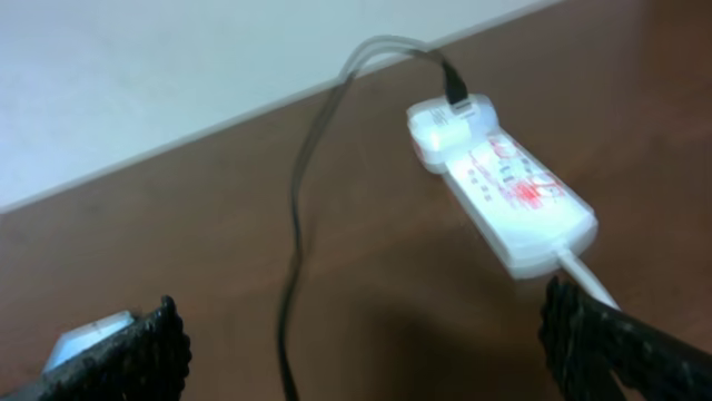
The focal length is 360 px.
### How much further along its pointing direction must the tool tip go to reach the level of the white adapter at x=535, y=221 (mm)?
142 mm

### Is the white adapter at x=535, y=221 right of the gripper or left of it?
Right

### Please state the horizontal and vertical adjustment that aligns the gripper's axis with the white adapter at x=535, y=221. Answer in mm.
122 mm to the right, 42 mm down

